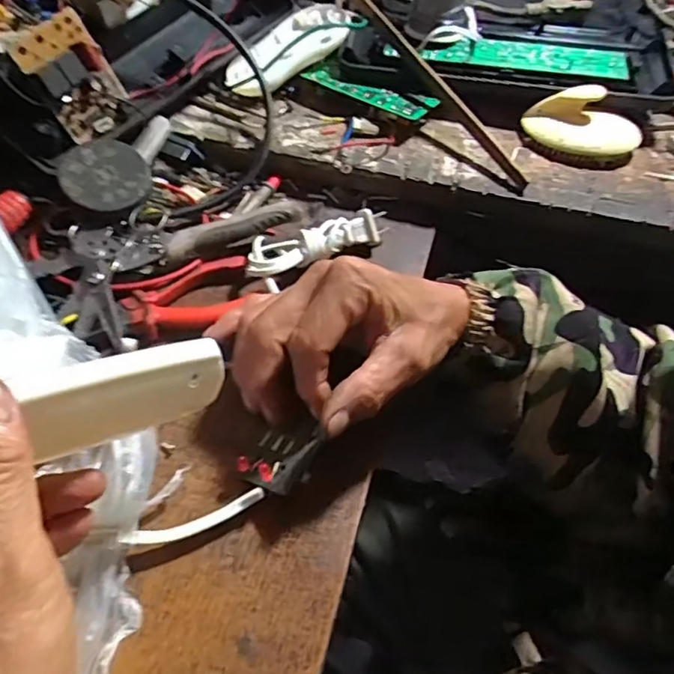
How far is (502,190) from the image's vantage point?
0.430 meters

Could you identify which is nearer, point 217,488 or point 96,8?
point 217,488

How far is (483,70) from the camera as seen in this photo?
476 mm

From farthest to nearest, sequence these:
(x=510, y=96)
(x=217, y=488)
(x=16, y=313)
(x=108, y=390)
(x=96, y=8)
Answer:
(x=510, y=96) > (x=96, y=8) > (x=217, y=488) > (x=16, y=313) > (x=108, y=390)

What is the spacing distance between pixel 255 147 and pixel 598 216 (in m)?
0.275

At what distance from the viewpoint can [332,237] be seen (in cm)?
40.5

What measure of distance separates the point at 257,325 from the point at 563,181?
11.49 inches

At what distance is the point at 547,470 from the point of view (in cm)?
39.2

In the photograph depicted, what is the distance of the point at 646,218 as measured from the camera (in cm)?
41.8

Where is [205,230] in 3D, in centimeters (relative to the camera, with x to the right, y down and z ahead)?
(-9.0, -7.3, 37.7)

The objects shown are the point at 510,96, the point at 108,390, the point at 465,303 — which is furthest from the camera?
the point at 510,96

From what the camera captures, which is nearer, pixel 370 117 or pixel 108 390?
pixel 108 390

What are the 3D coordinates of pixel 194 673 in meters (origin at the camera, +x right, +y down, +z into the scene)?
(-0.064, 0.152, 0.248)

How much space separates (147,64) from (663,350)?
46.9 cm

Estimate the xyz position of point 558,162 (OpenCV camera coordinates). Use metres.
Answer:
(0.183, -0.144, 0.456)

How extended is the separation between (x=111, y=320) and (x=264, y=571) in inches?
6.79

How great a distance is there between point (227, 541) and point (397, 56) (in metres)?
0.416

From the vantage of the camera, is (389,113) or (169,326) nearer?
(169,326)

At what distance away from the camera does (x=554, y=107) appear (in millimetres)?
464

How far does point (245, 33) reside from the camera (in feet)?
1.719

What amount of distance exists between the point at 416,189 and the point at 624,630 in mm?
379

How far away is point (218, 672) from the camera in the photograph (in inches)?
9.83

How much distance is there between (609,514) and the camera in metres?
0.420
